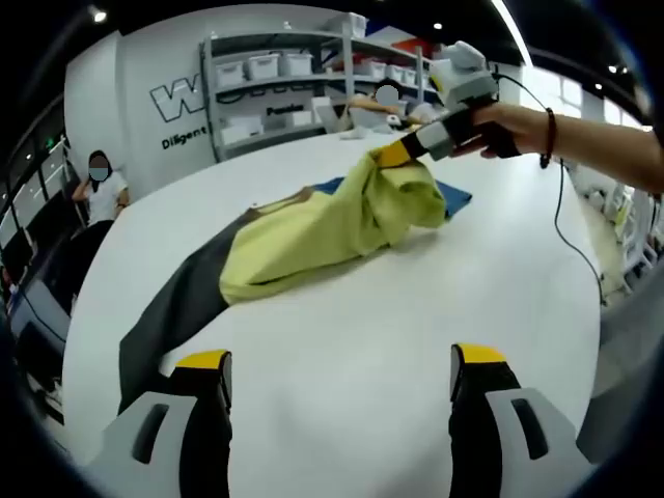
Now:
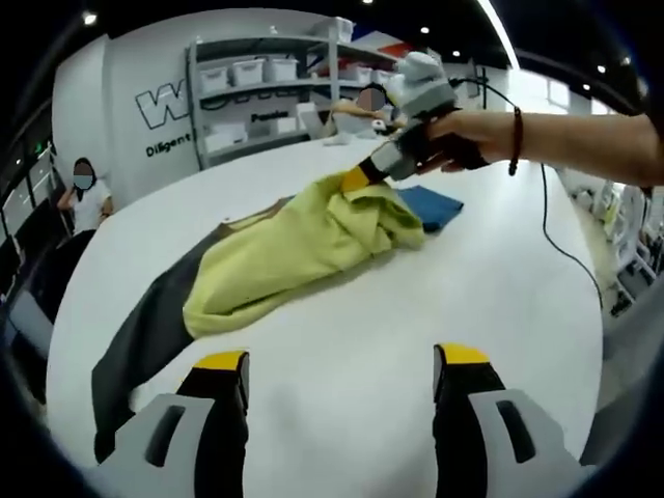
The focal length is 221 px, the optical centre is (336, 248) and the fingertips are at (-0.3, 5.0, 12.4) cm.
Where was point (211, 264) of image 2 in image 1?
[243, 242]
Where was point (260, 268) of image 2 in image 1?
[292, 245]
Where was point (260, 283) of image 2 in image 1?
[291, 259]
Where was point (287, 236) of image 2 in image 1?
[317, 216]
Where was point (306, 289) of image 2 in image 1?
[333, 268]
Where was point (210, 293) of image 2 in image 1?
[243, 266]
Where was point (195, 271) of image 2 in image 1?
[228, 248]
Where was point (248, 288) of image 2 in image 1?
[279, 264]
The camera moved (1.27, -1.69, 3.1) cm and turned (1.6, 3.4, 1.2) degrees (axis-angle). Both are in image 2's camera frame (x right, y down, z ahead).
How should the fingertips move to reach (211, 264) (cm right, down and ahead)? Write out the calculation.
Match in image 1: (243, 242)
Lens distortion: too large to triangulate
Depth ≈ 24.6 cm
Right of the camera ≈ -15.8 cm
Down from the camera ≈ 2.0 cm
Offset = (right, down, depth) − fingertips = (-15.8, 2.0, 24.6) − (-0.3, 5.0, 12.4) = (-15.5, -3.0, 12.2) cm
Between the fingers? no
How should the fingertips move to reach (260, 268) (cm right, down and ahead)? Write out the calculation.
Match in image 1: (292, 245)
Lens distortion: too large to triangulate
Depth ≈ 21.1 cm
Right of the camera ≈ -7.5 cm
Down from the camera ≈ 2.0 cm
Offset = (right, down, depth) − fingertips = (-7.5, 2.0, 21.1) − (-0.3, 5.0, 12.4) = (-7.2, -3.0, 8.7) cm
Between the fingers? no
